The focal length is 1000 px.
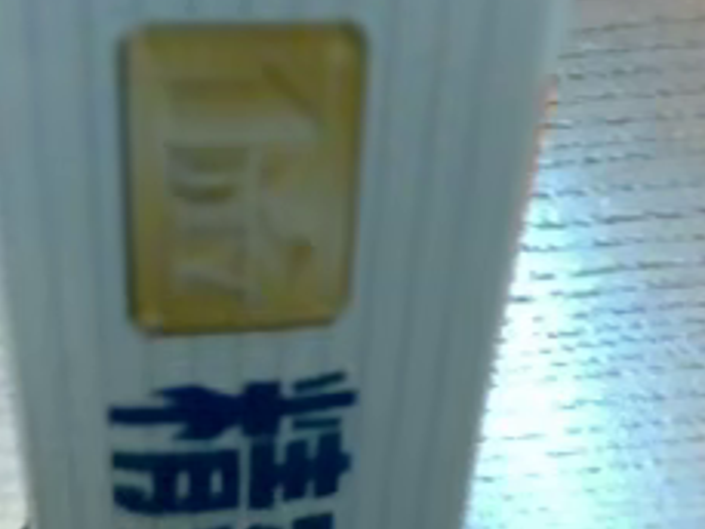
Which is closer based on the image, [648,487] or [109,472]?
[109,472]

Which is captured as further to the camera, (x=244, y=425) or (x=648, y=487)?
(x=648, y=487)

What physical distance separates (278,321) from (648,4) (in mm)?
91

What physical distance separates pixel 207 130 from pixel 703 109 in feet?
0.343

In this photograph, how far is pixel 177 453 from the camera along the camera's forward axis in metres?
0.054

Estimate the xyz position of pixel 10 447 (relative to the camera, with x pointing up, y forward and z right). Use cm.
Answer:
(-2.8, 15.5, -5.4)

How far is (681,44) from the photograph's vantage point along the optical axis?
129 millimetres

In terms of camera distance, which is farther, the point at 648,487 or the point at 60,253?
the point at 648,487

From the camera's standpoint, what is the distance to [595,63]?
12.9 cm

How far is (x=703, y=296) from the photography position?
15.4 cm

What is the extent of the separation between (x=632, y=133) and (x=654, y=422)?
0.054m

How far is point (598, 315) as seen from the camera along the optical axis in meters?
0.153

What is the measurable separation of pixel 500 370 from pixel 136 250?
11.4cm

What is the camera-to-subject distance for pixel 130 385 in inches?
2.02

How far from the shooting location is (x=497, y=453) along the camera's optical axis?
0.167 meters

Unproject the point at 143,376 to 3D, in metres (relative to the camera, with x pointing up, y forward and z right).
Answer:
(-0.006, 0.051, -0.011)

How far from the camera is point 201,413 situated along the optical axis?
0.174 ft

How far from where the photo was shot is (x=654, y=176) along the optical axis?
0.460 feet

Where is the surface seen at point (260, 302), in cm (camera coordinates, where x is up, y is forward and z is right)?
(-0.2, 5.1, -0.5)
